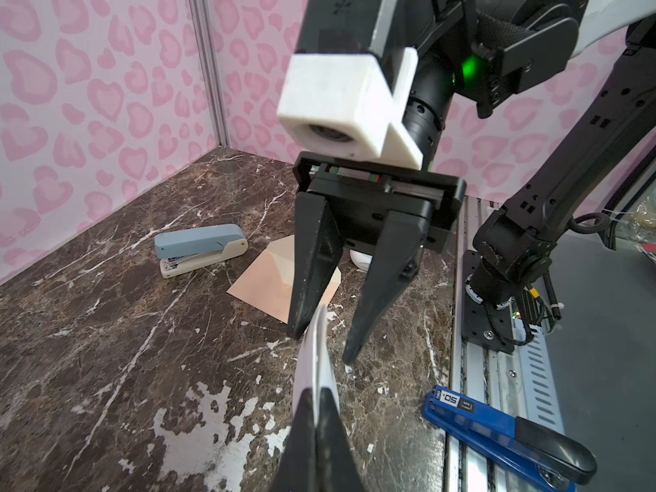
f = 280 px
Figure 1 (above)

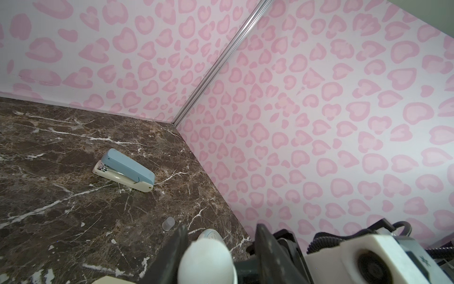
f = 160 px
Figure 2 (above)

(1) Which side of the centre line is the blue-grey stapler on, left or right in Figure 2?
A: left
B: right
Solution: A
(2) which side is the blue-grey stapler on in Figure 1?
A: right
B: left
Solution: B
